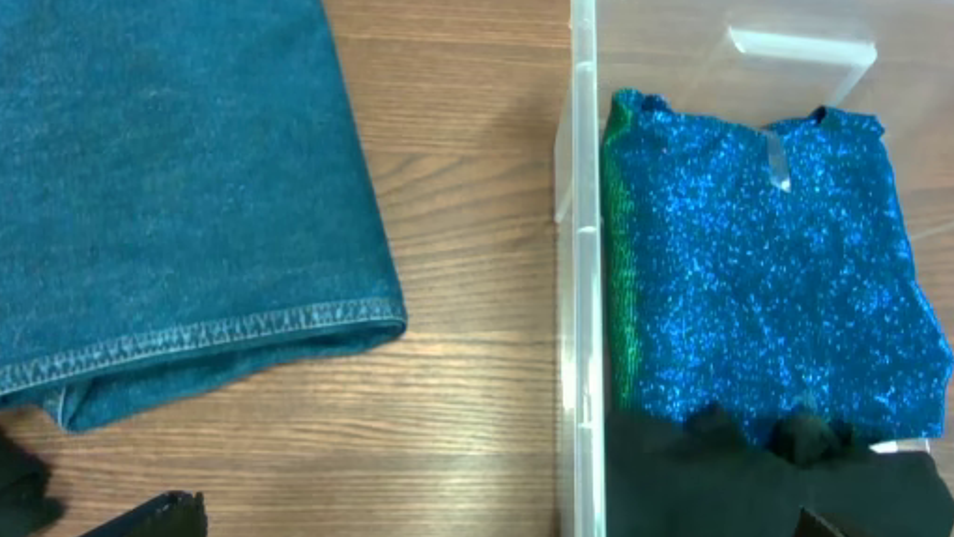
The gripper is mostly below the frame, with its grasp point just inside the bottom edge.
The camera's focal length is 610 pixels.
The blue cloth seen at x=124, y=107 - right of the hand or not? no
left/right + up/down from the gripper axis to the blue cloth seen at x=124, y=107 left by 20.1 cm and up by 2.8 cm
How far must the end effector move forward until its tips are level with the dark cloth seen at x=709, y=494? about 17.1 cm
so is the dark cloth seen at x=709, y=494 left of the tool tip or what no
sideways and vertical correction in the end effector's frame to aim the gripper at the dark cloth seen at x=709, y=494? right by 11.2 cm and down by 15.2 cm
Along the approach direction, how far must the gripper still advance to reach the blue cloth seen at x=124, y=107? about 27.0 cm
